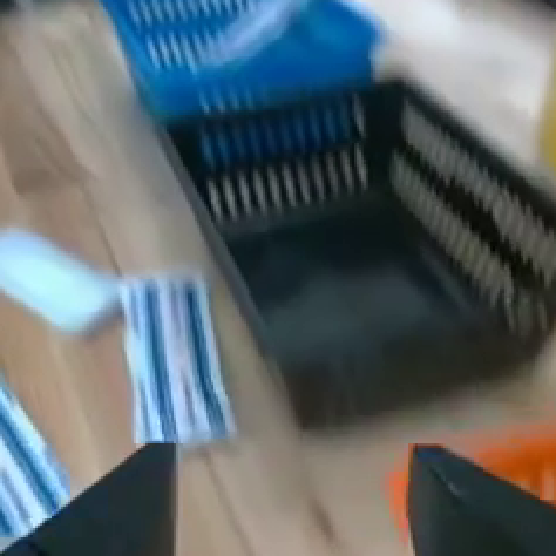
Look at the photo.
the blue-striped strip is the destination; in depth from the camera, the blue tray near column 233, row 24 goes closer
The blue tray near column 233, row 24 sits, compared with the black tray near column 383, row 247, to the left in the photo.
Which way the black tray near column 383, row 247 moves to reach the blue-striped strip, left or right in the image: left.
